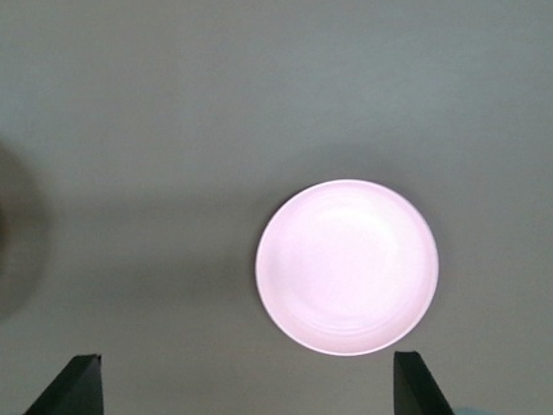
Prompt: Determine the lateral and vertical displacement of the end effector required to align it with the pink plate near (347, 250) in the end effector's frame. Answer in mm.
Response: 89 mm to the right / 63 mm down

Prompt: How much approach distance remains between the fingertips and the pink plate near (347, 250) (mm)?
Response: 388 mm

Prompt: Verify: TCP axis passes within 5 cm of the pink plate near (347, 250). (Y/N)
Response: N

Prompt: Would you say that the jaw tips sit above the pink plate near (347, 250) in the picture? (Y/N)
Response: N

